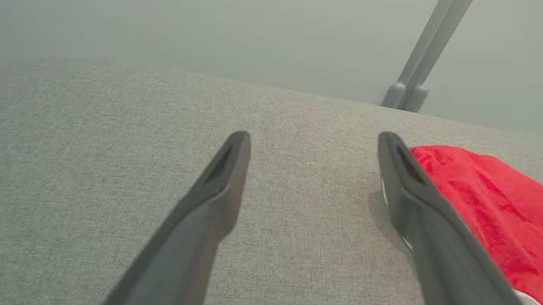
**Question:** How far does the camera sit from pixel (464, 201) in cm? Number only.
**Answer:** 25.5

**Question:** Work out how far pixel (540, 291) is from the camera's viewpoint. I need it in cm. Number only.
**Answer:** 22.1

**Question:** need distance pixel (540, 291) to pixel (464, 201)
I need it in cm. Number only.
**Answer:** 8.2

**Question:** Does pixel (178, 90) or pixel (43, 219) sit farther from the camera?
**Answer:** pixel (178, 90)

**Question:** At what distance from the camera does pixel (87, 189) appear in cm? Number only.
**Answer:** 27.1

